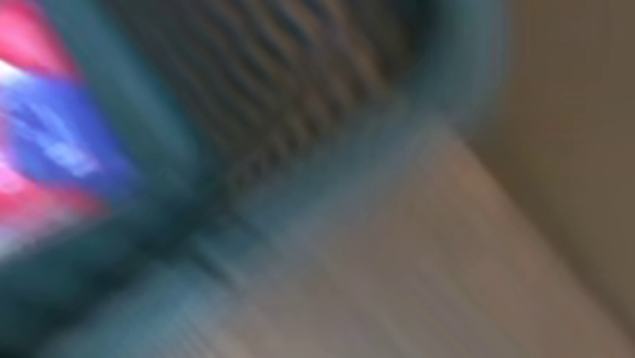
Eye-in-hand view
[INFO] the surface at <342, 144> range from camera: 27.6 cm
[INFO] distance between the surface at <318, 24> and the surface at <231, 109>: 11.0 cm
[INFO] depth reading for the surface at <483, 307>: 60.0 cm
[INFO] the surface at <250, 321> distance to camera: 52.5 cm
